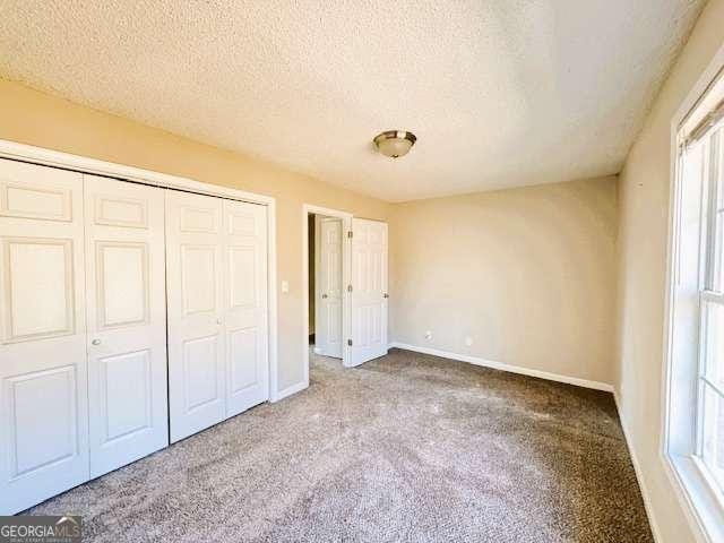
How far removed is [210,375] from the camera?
2.72m

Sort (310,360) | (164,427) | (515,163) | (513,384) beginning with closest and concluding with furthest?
(164,427) → (515,163) → (513,384) → (310,360)

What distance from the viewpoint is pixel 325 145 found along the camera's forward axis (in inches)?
104

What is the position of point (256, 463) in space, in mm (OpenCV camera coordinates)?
(-746, 1352, 2213)

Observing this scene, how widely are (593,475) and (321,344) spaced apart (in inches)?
141

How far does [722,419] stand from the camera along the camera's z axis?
126 centimetres

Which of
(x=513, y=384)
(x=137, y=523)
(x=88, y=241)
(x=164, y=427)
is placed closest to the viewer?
(x=137, y=523)

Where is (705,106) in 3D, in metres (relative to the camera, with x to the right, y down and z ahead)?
(1.30, -0.62, 1.19)

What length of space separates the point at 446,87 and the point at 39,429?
3.07 meters

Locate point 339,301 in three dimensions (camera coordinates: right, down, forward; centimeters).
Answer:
(-33, 45, 470)

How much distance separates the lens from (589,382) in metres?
3.60

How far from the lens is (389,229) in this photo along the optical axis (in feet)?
16.6

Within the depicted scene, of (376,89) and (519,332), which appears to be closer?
(376,89)

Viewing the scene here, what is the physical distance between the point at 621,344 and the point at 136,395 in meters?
4.12

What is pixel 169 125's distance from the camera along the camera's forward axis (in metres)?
2.27

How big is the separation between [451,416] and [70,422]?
2829 millimetres

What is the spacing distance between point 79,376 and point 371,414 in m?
2.20

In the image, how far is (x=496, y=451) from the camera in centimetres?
235

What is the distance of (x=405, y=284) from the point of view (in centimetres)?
512

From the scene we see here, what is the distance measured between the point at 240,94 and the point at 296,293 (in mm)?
2077

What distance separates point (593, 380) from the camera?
3.59m

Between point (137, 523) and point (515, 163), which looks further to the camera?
point (515, 163)

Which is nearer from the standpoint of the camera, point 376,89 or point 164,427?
point 376,89
